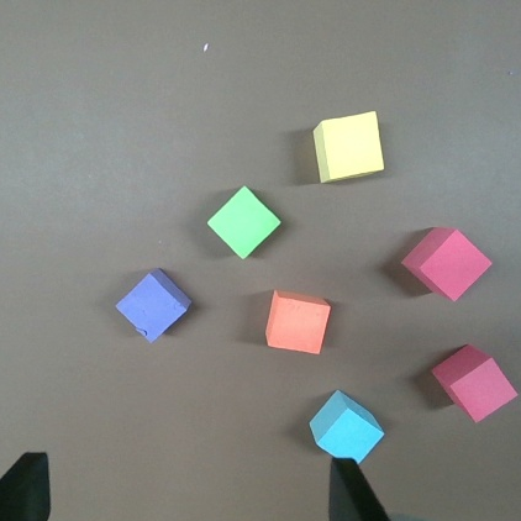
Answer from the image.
### If this image were rotated a full 360 degrees, on which side of the red block at (299, 315) would the purple block at (157, 303) be, left or right?
Left

### In pixel coordinates with the origin at the top-left and y increasing downward, which has the larger y value: the green block at (245, 222) or the red block at (299, 315)?
The red block

### Which side of the green block at (245, 222), right or left as the camera sees it, would you poke so that it slides farther from the purple block at (157, 303)?
Left

### Scanning upward from the bottom edge of the image, which of the green block at (245, 222) or the red block at (299, 315) do you hit last?
The green block

